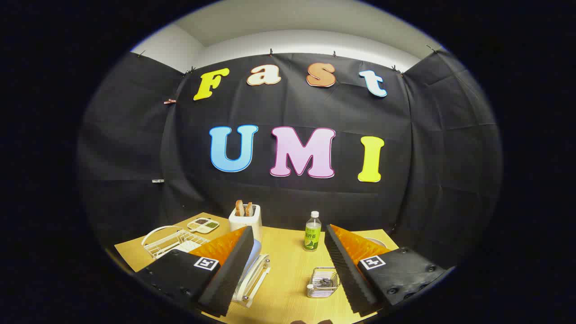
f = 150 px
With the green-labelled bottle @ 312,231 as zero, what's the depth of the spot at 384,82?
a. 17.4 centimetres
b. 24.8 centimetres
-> b
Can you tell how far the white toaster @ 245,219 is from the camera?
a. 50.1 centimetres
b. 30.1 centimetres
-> a
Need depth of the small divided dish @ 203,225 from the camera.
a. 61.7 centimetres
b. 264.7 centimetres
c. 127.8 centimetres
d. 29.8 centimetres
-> a
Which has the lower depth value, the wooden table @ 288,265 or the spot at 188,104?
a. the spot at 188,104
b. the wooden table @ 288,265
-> b
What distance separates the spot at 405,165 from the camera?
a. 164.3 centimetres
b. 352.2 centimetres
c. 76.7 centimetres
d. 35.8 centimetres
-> c
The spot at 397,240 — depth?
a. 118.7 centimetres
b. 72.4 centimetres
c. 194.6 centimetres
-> b
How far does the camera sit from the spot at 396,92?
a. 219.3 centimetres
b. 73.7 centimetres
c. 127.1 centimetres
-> b
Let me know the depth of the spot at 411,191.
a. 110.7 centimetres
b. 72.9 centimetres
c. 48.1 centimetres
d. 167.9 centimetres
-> b
